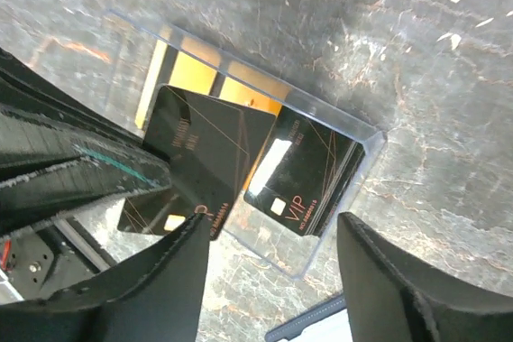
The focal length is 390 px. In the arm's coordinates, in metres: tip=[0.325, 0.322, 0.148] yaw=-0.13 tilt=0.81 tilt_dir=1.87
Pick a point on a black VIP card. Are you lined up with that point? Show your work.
Black VIP card: at (311, 156)
Spot straight below the gripper: (350, 173)
Offset right in the image: about -0.025 m
Offset up in the image: about 0.011 m
Image right, in the arm's axes = (cos(yaw), sin(yaw)) = (cos(-0.13), sin(-0.13)) = (0.992, -0.130)
Image up, in the arm's axes = (-sin(yaw), cos(yaw)) = (0.130, 0.992)
Move = offset right * image right + offset up * image up = -0.025 * (0.992, -0.130) + 0.011 * (0.130, 0.992) = (-0.023, 0.014) m
Target = tip + move = (0.325, 0.322) + (-0.023, 0.014) = (0.302, 0.336) m
Length of the move = sqrt((-0.023)^2 + 0.014^2) = 0.027 m
Lined up (within 0.02 m)? 0.027 >= 0.02, so no
